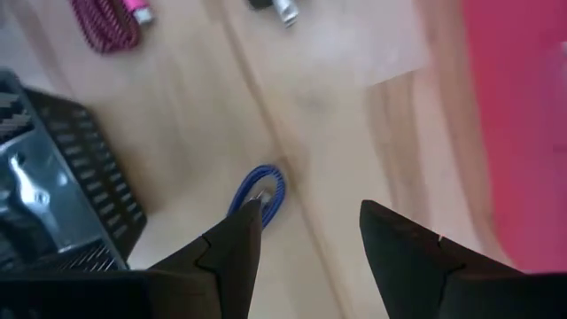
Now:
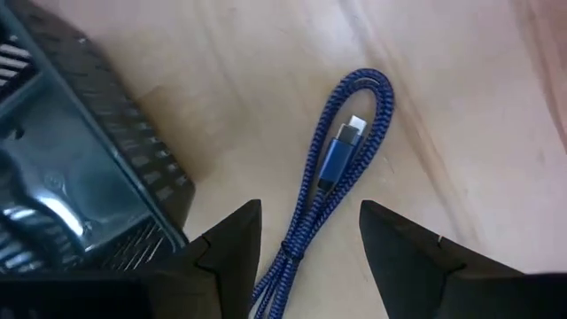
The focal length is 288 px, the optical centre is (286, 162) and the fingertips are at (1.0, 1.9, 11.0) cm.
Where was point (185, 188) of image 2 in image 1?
[138, 223]
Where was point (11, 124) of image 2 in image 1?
[14, 153]
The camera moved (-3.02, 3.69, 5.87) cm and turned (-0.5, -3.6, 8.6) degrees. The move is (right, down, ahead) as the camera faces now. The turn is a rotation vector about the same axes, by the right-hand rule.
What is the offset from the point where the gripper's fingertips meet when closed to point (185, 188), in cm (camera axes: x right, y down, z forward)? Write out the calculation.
Match in image 1: (138, 223)
Lens distortion: small
Without the rotation = (138, 223) rotated by (0.5, 3.6, -8.6) degrees = (171, 238)
Shift in y = 238 - 188 = 50 px
Pixels from centre = 238 - 162 = 76 px
Depth = (focal length * move down - pixels from centre * move ahead) / shift = (288 * 3.69 - 76 * 5.87) / 50 = (1062.72 - 446.12) / 50 = 616.6 / 50 = 12.3 cm
Right of the camera = (x - centre x) * depth / focal length = (185 - 286) * 12.3 / 288 = -4.3 cm
Down from the camera = (y - centre y) * depth / focal length = (188 - 162) * 12.3 / 288 = 1.1 cm
Offset = (right, down, depth) - fingertips = (-4.3, 1.1, 12.3) - (1.0, 1.9, 11.0) = (-5.3, -0.8, 1.3) cm
Is that point where the fingertips would close? no
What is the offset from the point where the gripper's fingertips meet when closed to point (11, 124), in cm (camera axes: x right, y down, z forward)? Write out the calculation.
Match in image 1: (14, 153)
Lens distortion: small
Without the rotation = (14, 153) rotated by (0.5, 3.6, -8.6) degrees = (48, 188)
Shift in y = 188 - 124 = 64 px
Pixels from centre = 188 - 162 = 26 px
Depth = (focal length * move down - pixels from centre * move ahead) / shift = (288 * 3.69 - 26 * 5.87) / 64 = (1062.72 - 152.62) / 64 = 910.1 / 64 = 14.2 cm
Right of the camera = (x - centre x) * depth / focal length = (11 - 286) * 14.2 / 288 = -13.6 cm
Down from the camera = (y - centre y) * depth / focal length = (124 - 162) * 14.2 / 288 = -1.9 cm
Offset = (right, down, depth) - fingertips = (-13.6, -1.9, 14.2) - (1.0, 1.9, 11.0) = (-14.6, -3.8, 3.2) cm
Is that point where the fingertips would close? no
